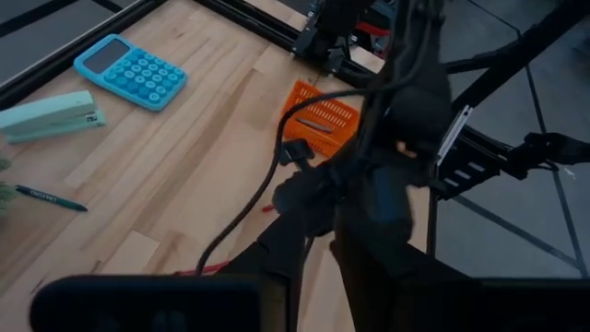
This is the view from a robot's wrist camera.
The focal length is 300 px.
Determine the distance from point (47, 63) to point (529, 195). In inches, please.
114.7 inches
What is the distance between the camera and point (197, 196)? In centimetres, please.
47.1 centimetres
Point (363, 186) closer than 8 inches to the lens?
nope
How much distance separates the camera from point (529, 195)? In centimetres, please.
231.6 centimetres
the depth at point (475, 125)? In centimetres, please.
252.5 centimetres
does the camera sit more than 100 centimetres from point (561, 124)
yep
